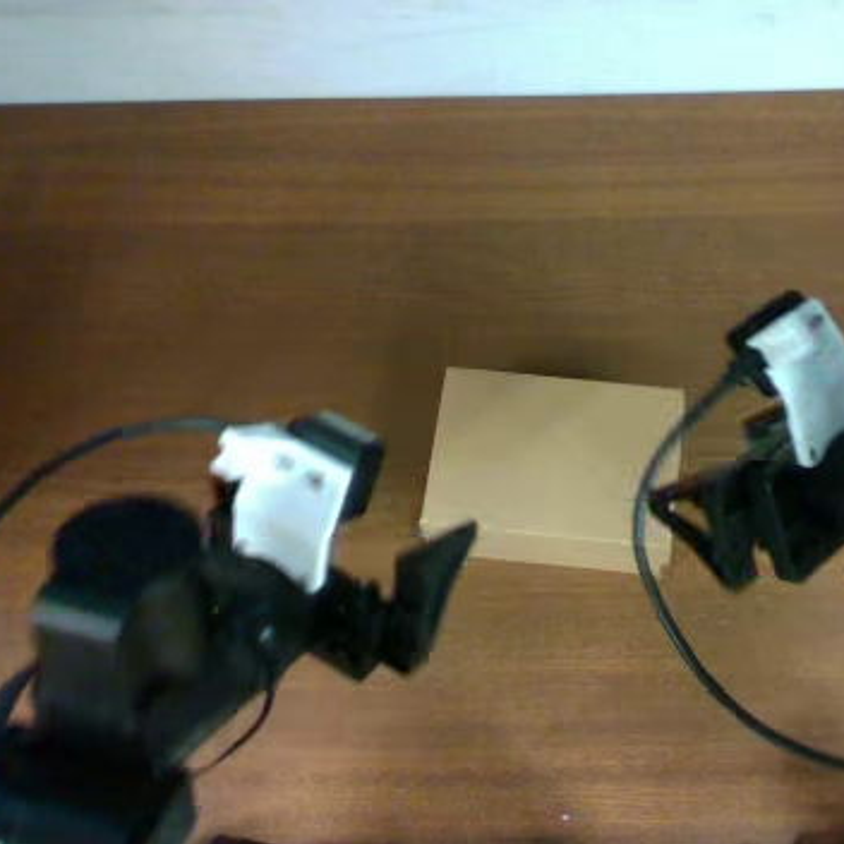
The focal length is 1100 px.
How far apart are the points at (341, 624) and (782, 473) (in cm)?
22.7
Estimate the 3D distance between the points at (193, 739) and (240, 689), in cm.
3.0
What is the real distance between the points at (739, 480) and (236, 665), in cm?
25.2
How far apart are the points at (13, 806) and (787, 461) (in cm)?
36.0
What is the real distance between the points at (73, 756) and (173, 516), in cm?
10.9
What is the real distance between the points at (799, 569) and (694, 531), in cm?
6.7
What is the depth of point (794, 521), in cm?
53.9
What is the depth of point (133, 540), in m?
0.44
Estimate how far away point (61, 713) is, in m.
0.44
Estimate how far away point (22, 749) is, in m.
0.45
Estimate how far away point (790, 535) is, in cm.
53.8
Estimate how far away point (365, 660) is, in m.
0.55
